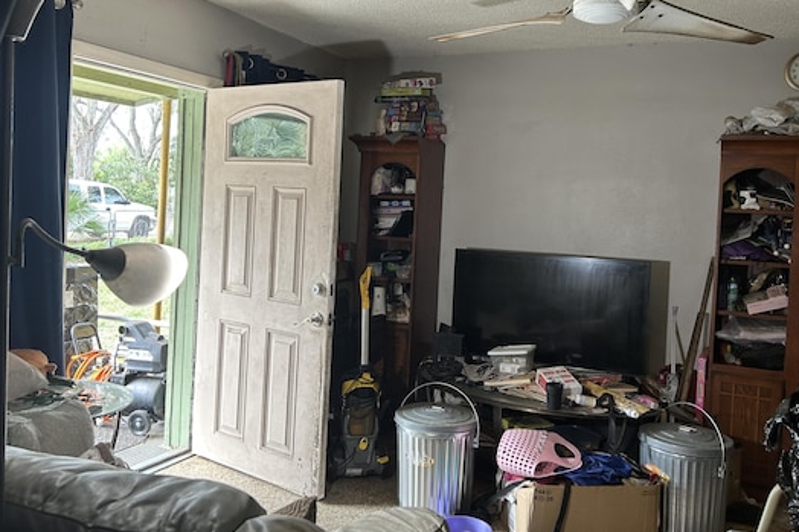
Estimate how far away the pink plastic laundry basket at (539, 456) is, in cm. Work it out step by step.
Endpoints: (496, 451), (581, 457)
Physical size ~ 38.4 cm
Size in the image = sqrt((581 - 496)**2 + (457 - 451)**2) = 85 px
Focal length ~ 650 px
Depth = focal length * physical size / size in the image = 650 * 38.4 / 85 = 293.6 cm
